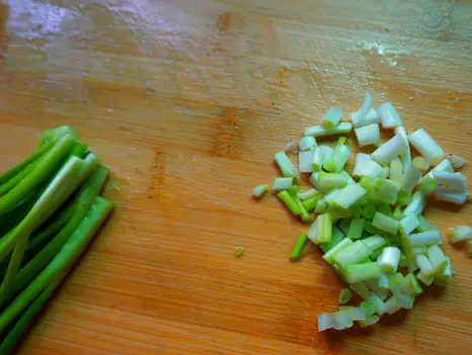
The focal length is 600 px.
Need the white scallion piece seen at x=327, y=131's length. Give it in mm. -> Roughly 22 mm at its longest.
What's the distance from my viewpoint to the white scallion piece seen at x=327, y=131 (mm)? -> The camera is 279 mm from the white scallion piece seen at x=327, y=131.
